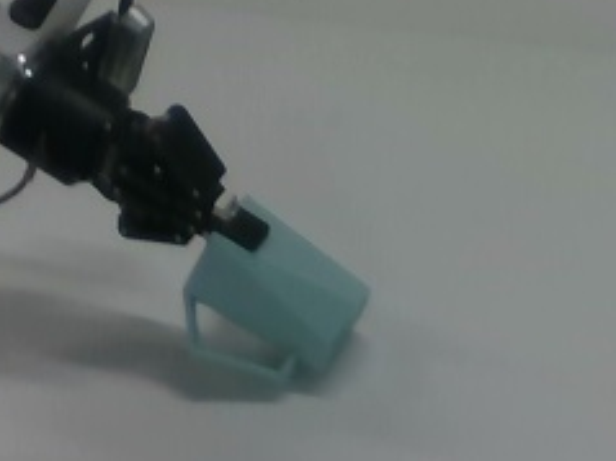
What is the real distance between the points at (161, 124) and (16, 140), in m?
0.103
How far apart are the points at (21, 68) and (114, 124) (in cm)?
7.1
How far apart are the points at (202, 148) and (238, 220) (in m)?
0.053
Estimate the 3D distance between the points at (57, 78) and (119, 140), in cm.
5.8
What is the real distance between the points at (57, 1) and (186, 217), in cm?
16.4
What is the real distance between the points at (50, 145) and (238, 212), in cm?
12.9
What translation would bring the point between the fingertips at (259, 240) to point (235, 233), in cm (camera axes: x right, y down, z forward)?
-1.4, -0.6, -1.1
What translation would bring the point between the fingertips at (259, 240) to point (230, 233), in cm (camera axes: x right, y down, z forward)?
-1.8, -0.6, -1.0
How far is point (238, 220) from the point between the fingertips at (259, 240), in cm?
2.3
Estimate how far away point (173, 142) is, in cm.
99.2
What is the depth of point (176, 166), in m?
0.999
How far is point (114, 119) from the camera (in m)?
1.008
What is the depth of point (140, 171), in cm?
101.5
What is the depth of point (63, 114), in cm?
100.6
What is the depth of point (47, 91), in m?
1.010
